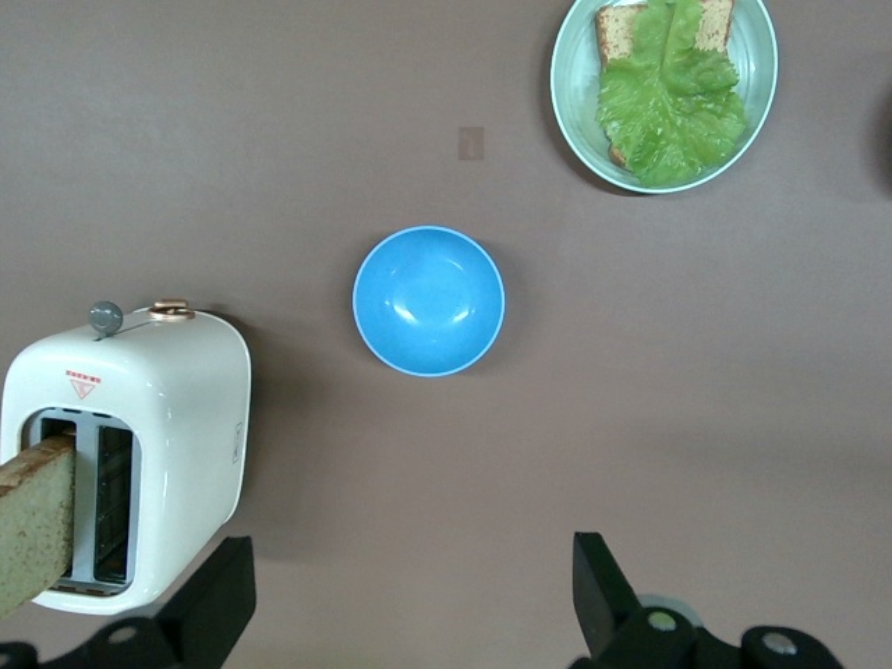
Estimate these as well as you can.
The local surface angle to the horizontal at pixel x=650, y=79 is 5 deg.
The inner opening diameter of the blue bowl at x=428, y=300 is 12 centimetres.
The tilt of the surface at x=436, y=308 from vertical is 87 deg.
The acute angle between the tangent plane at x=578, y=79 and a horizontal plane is 4 deg.
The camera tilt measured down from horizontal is 79 deg.
